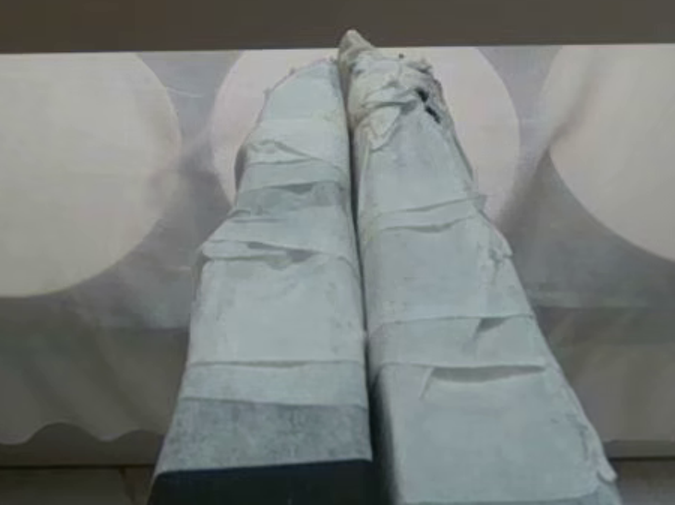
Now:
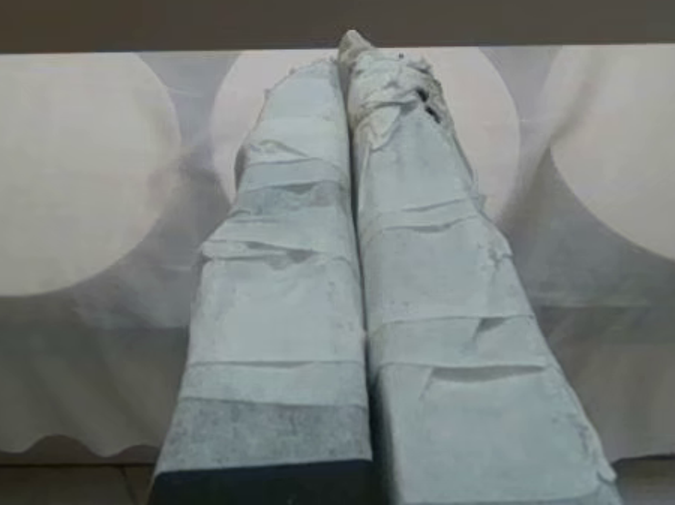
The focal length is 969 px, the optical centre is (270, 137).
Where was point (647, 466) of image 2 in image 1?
[646, 467]
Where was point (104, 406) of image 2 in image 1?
[104, 405]
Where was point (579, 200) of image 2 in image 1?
[578, 200]
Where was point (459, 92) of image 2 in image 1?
[459, 92]
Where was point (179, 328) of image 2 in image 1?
[178, 328]
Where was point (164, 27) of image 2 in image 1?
[164, 27]
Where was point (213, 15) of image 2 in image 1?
[213, 15]
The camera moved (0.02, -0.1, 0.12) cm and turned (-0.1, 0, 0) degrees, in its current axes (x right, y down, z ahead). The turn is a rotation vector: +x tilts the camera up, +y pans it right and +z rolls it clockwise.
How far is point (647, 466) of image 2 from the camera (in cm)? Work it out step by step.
In image 1: (646, 467)
Lens distortion: small
With the camera's turn undone = (646, 467) rotated by (0.1, 0, 0) degrees = (646, 465)
Shift in x = 646 - 647 = -1 px, too small to triangulate
Depth by eye ≈ 108.7 cm
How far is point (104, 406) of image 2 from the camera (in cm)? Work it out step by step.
In image 1: (104, 405)
Lens distortion: small
With the camera's turn undone = (104, 405) rotated by (0.1, 0, 0) degrees = (104, 403)
Shift in y = 403 - 406 = -3 px, too small to triangulate
Depth by eye ≈ 84.0 cm
